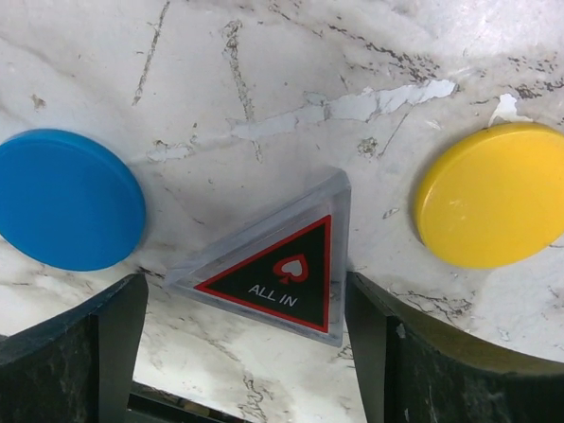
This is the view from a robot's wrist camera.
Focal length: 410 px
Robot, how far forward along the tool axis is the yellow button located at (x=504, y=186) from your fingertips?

Roughly 0.007m ahead of the tips.

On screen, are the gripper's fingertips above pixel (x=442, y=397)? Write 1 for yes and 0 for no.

1.

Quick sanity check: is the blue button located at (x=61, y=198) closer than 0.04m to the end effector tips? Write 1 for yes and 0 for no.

0

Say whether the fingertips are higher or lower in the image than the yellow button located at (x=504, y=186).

The fingertips are lower in the image.

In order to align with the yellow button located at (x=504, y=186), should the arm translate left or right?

Right, as far as I can tell.

